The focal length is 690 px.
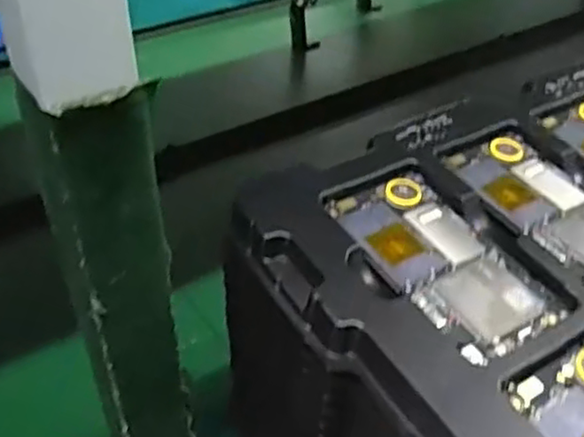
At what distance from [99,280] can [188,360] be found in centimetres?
27.8

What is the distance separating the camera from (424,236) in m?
0.367

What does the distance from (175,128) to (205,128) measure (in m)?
0.042

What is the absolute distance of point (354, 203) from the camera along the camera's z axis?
386 mm

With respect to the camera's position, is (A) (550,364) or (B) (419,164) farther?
(B) (419,164)

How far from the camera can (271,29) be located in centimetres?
97.5

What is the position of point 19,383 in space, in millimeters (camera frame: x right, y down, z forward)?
(-259, 157, 673)

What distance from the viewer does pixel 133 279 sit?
348 mm

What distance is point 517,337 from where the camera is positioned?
0.320 meters

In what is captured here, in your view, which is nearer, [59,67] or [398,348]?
[59,67]

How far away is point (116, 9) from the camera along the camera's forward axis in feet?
0.882

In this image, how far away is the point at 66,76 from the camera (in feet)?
0.887

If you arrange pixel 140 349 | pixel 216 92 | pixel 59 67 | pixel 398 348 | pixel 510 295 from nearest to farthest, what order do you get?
pixel 59 67 < pixel 398 348 < pixel 510 295 < pixel 140 349 < pixel 216 92

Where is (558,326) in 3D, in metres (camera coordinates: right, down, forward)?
(0.126, 0.051, 0.323)

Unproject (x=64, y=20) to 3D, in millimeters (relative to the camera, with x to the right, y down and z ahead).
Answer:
(-84, -73, 260)

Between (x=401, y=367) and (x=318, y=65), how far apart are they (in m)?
0.892

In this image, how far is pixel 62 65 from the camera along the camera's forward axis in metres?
0.267

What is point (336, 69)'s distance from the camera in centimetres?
113.9

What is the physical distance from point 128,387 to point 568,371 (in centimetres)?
23.1

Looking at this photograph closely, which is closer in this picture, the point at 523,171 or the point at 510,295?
the point at 510,295

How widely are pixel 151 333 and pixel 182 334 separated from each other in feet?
0.736

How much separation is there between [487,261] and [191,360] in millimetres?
325

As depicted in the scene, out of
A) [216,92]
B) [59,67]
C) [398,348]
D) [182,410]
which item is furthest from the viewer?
[216,92]
